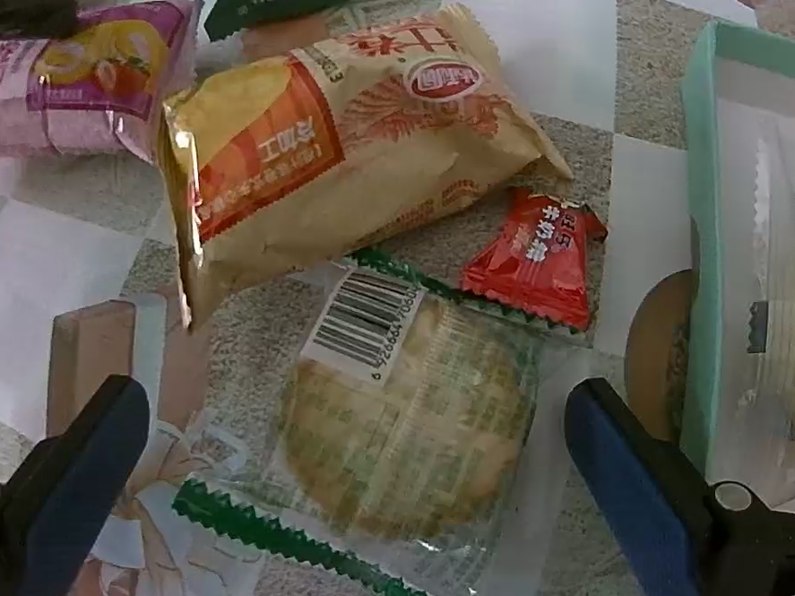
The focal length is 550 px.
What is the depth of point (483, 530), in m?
0.104
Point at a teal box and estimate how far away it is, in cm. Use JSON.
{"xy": [711, 95], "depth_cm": 11.5}
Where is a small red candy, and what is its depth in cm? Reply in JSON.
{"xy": [536, 261], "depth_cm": 11.4}
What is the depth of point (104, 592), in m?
0.108
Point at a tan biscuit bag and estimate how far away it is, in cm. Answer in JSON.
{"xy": [343, 149], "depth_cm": 11.0}
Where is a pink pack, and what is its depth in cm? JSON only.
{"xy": [65, 95], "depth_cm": 13.7}
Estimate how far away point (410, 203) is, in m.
0.119
